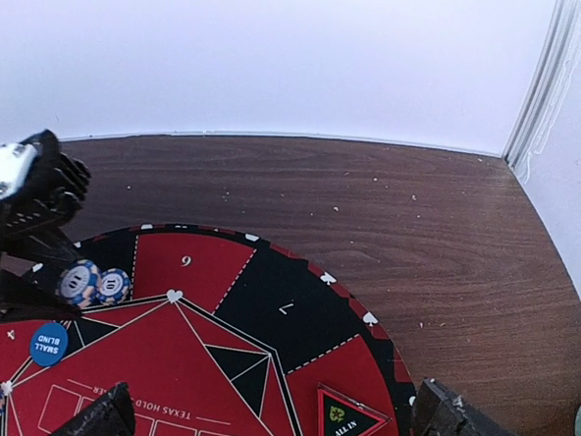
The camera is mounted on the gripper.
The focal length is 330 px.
The blue-and-white poker chip located at (113,292) is at a depth of 12 inches.
The off-center distance of the blue button disc from the gripper centerline is 9 inches to the left.
In the gripper's forward direction, the gap from the tips to the blue button disc measures 5 inches.
The off-center distance of the blue-and-white poker chip located at (113,292) from the gripper centerline is 6 inches to the left.
